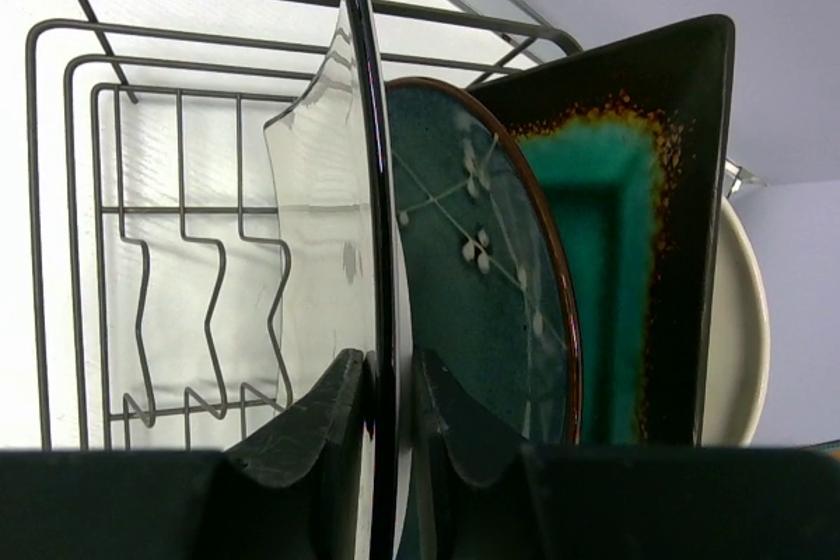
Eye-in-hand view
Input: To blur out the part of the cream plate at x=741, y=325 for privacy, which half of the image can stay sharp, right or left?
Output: left
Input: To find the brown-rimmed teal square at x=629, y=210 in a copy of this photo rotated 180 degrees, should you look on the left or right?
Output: left
